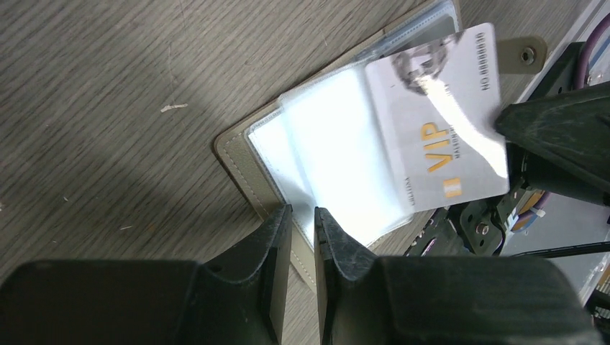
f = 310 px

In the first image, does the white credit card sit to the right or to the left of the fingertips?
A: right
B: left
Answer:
A
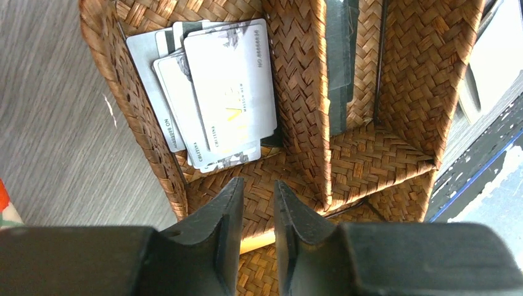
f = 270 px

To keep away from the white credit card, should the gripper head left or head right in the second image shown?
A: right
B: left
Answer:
A
